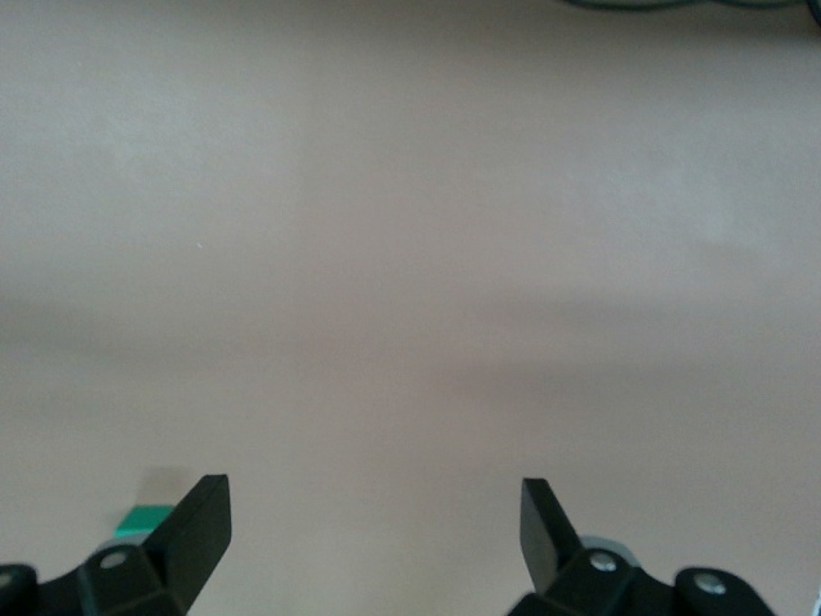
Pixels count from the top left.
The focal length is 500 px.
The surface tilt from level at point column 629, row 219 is 0°.
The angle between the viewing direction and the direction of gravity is 12°.
